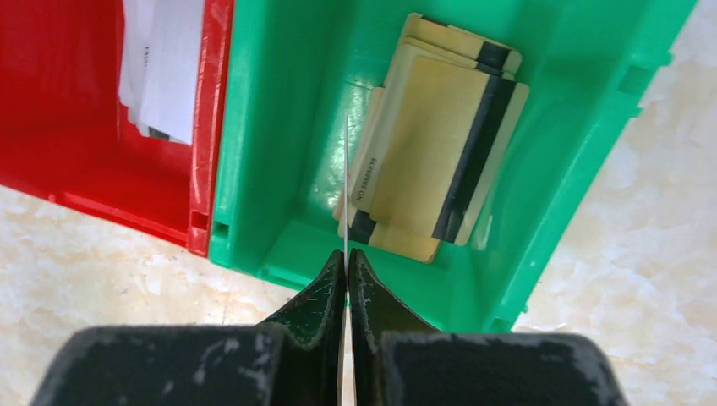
1. Tell me how much more distant the point at (23, 272) is than the point at (636, 121). I need it in cm.
~13.3 cm
2. Which of the point at (165, 209) or the point at (101, 289) is the shorter distance from the camera?
the point at (165, 209)
3. The point at (380, 67) further away than the point at (329, 230)? Return a boolean.
false
